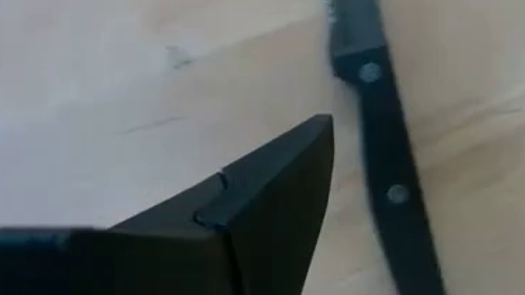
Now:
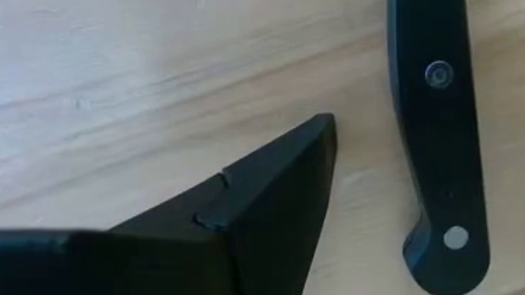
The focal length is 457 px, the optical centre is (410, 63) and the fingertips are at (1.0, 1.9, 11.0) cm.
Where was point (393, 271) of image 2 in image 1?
out of view
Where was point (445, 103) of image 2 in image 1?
[406, 213]
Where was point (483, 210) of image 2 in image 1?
out of view
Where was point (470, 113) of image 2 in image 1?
[424, 222]
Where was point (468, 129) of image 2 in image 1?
[424, 233]
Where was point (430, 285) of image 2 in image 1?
out of view
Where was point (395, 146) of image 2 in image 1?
[376, 252]
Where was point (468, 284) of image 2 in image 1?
out of view
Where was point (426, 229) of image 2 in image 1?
out of view
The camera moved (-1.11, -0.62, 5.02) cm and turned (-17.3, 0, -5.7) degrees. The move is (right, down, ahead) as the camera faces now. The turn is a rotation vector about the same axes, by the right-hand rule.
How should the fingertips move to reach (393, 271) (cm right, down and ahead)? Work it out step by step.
Same point in image 1: out of view, so can't triangulate
Estimated depth ≈ 11.6 cm
Right of the camera = (x - centre x) × depth / focal length = (393 - 410) × 11.6 / 457 = -0.4 cm
Down from the camera = (y - centre y) × depth / focal length = (271 - 63) × 11.6 / 457 = 5.3 cm
From the fingertips = (right, down, depth) - fingertips = (-0.4, 5.3, 11.6) - (1.0, 1.9, 11.0) = (-1.4, 3.4, 0.6) cm
Between the fingers? no
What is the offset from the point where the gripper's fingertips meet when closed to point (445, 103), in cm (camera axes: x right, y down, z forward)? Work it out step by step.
Same point in image 1: (406, 213)
Lens distortion: small
Corrected for the turn = (406, 213) rotated by (17.3, 0, 5.7) degrees = (399, 69)
Disparity in x = 399 - 445 = -46 px
Pixels from centre = 399 - 410 = -11 px
Depth = (focal length × move right - pixels from centre × move ahead) / disparity = (457 × (-1.11) - (-11) × 5.02) / (-46) = (-507.27 - (-55.22)) / (-46) = -452.05 / (-46) = 9.8 cm
Right of the camera = (x - centre x) × depth / focal length = (445 - 410) × 9.8 / 457 = 0.8 cm
Down from the camera = (y - centre y) × depth / focal length = (103 - 63) × 9.8 / 457 = 0.9 cm
From the fingertips = (right, down, depth) - fingertips = (0.8, 0.9, 9.8) - (1.0, 1.9, 11.0) = (-0.2, -1.0, -1.2) cm
Between the fingers? maybe
